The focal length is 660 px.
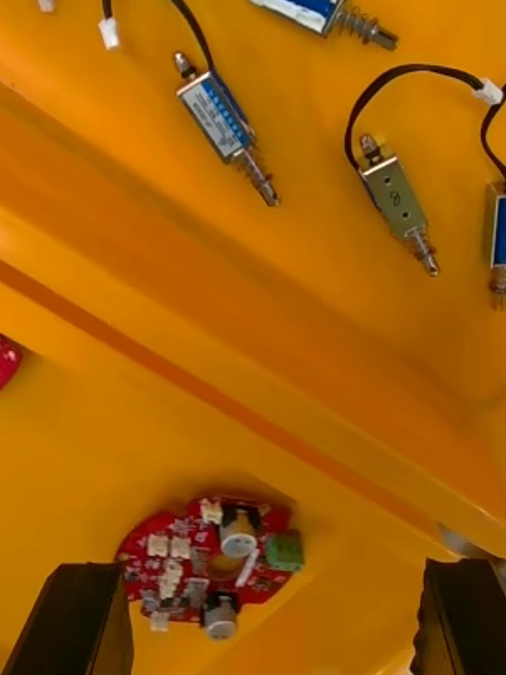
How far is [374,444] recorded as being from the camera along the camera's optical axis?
0.728 feet

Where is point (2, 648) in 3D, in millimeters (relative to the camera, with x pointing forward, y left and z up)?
(385, 138, -171)

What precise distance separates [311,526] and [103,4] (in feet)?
0.82

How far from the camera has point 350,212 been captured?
0.811ft

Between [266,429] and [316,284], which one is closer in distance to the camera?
[266,429]

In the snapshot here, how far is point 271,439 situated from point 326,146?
10.5cm

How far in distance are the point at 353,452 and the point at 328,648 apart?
0.14m

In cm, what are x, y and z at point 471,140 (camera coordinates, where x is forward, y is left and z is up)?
(23.2, -8.0, 7.2)

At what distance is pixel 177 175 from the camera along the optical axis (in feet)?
0.79

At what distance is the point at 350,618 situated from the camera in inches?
12.44

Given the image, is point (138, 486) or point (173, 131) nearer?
point (173, 131)

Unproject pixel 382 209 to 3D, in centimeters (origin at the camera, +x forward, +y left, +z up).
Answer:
(23.2, -4.6, 4.6)

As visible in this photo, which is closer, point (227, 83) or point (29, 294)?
point (29, 294)

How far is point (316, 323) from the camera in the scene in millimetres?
255

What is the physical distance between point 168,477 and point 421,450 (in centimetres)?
12.9

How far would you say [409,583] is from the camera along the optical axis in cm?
29.5

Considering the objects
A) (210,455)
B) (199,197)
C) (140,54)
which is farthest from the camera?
(210,455)

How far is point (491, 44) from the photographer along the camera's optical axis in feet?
0.70

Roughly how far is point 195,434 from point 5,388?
0.365 feet

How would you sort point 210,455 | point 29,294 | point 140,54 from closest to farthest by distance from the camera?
point 29,294 → point 140,54 → point 210,455

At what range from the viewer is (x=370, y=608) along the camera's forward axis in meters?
0.31

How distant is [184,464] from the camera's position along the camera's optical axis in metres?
0.31

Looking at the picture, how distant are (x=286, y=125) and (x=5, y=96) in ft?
0.32
